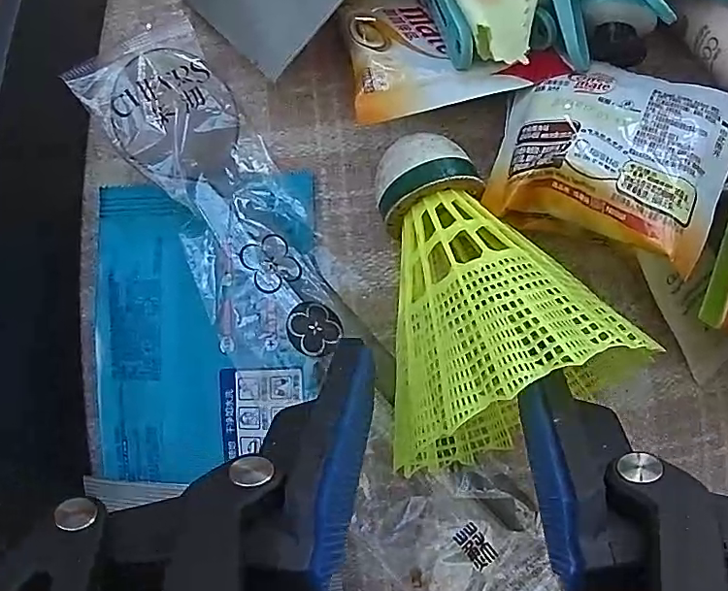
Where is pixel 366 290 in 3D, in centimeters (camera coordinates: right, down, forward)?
(0.1, -0.1, 16.0)

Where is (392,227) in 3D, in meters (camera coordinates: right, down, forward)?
(0.007, -0.017, 0.146)

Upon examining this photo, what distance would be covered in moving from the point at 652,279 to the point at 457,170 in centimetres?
5.6

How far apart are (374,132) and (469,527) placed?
0.369ft

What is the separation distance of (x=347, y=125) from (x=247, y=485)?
115mm

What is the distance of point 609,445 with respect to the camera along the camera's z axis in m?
0.086

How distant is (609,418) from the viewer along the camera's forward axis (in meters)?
0.092

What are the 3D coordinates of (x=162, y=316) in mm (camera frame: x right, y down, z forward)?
(-57, 7, 162)

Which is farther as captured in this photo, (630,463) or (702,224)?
(702,224)

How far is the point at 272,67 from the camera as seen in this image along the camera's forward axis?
0.500ft

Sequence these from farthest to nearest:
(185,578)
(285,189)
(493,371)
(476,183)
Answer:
(285,189)
(476,183)
(493,371)
(185,578)

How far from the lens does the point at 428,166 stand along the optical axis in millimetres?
138

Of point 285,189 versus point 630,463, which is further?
point 285,189

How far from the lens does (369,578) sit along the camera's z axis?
0.149 m

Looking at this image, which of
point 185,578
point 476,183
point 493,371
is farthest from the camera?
point 476,183

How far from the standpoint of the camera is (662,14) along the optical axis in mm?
127

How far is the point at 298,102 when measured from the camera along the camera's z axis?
171 mm

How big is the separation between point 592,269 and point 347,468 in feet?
0.307

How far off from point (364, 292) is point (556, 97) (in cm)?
7.2

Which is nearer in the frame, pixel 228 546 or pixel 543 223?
pixel 228 546

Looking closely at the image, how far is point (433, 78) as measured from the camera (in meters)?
0.146

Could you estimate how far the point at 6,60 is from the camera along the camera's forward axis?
13.3 centimetres

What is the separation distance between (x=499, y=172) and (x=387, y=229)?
0.031 metres
